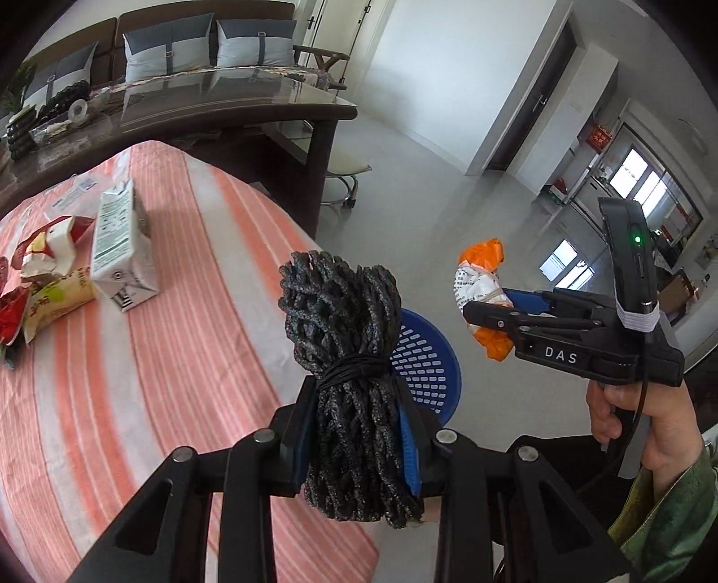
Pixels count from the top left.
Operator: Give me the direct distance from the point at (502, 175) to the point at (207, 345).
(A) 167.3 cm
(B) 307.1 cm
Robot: B
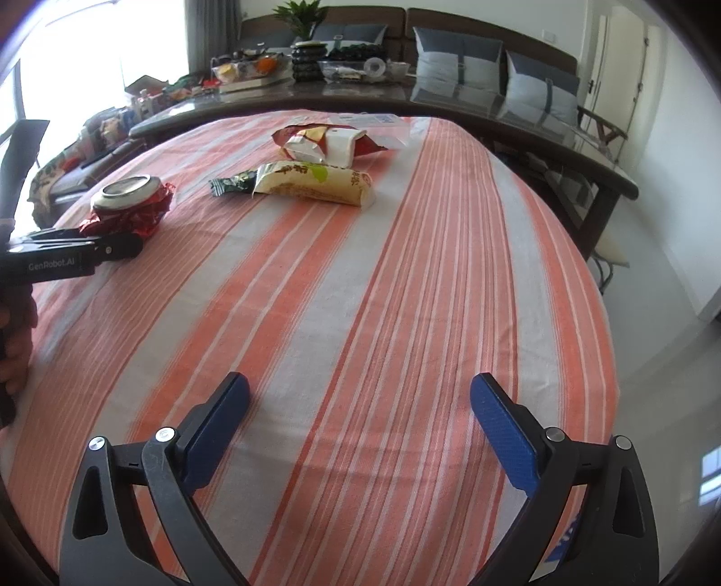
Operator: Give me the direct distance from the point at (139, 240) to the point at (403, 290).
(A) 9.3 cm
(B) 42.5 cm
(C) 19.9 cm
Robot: C
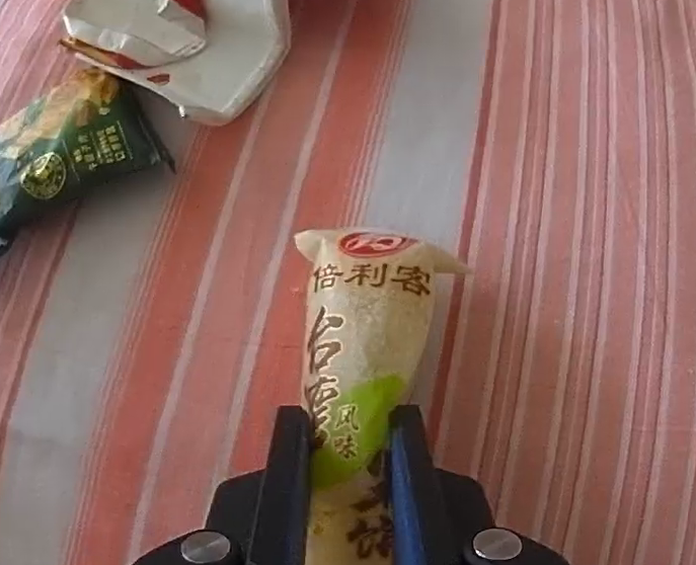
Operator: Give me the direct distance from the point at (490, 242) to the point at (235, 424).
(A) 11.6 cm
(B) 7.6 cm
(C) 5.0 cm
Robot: B
